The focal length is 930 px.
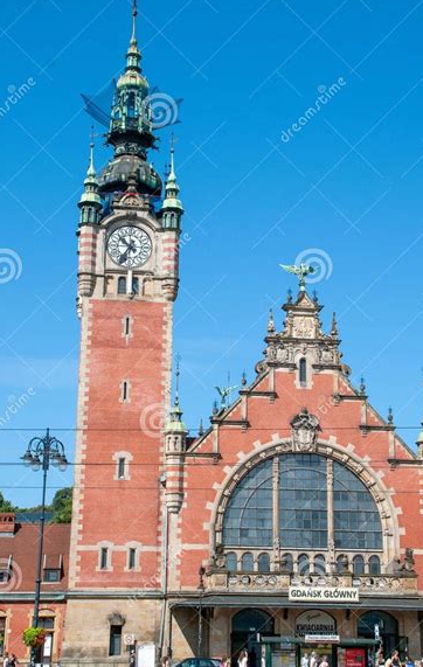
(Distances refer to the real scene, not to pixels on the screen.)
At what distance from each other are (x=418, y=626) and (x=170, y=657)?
38.4 feet

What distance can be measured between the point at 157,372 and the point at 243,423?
5363 millimetres

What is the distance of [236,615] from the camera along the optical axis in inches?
1678

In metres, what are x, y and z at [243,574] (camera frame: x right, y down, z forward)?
(1.48, 11.08, 42.66)

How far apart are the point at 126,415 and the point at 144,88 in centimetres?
2146

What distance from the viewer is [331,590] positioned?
41.8m

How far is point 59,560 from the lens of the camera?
172 feet

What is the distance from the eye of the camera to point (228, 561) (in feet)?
145

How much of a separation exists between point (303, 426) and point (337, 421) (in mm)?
1883

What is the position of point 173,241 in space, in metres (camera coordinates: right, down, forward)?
(-2.05, -4.99, 50.67)

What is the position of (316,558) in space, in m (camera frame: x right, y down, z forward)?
(5.04, 10.87, 44.60)

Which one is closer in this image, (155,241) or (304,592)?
(304,592)

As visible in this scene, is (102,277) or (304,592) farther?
(102,277)

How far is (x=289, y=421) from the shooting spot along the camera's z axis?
1829 inches

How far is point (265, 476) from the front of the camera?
150 ft

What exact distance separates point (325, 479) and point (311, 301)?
9.25 meters

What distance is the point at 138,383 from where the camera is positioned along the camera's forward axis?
4766 cm

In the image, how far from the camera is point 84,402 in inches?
1850

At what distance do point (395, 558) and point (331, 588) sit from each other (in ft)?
14.5

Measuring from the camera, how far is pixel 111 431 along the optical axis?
4676 cm
